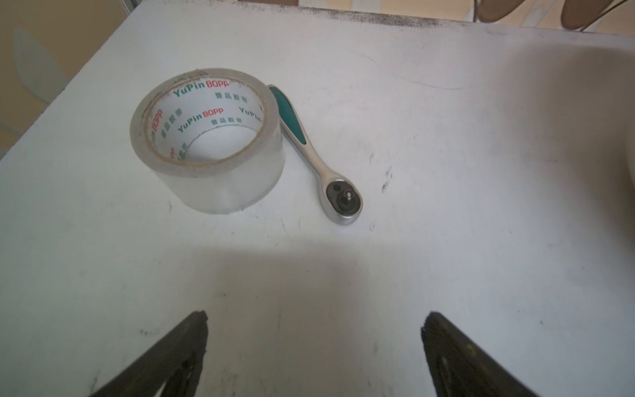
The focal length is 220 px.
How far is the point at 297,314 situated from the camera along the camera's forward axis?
0.136 metres

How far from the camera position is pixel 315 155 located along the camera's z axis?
18.3cm

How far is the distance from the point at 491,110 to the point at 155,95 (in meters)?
0.306

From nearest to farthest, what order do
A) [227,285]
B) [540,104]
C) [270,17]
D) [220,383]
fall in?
[220,383], [227,285], [540,104], [270,17]

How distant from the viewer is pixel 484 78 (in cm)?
25.5

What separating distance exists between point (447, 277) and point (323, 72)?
0.726 ft

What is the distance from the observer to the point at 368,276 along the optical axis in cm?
14.9

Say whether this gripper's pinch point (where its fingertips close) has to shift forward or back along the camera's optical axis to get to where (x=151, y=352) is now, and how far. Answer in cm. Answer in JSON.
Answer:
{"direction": "back", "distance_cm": 2.6}

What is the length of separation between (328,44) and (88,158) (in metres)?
0.269

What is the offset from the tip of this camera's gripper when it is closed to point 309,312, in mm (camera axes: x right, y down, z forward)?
(-5, 17, 42)

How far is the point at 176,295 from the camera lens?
13.9 centimetres

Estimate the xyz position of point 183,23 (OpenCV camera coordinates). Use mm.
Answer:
(-171, -209, 285)

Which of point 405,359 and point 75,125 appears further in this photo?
point 75,125

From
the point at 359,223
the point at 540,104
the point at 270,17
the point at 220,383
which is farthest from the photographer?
the point at 270,17

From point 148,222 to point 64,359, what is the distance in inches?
3.12

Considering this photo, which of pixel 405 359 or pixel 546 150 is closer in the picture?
pixel 405 359

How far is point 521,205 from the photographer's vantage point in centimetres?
17.8

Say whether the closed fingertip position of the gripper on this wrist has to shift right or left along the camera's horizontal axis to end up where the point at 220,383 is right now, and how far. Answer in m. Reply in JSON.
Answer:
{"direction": "left", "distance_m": 0.052}

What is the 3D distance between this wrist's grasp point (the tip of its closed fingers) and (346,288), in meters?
0.053

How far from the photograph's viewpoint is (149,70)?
0.785ft

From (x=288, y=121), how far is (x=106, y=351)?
7.31 inches

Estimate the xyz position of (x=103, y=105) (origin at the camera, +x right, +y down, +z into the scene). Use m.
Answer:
(-0.206, -0.083, 0.214)

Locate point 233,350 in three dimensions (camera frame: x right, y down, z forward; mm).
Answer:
(-48, 82, 127)

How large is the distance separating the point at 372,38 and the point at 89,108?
0.319 m

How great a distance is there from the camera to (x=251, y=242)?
15.6 centimetres

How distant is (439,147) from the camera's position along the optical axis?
0.204 m

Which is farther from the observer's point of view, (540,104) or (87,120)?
(540,104)
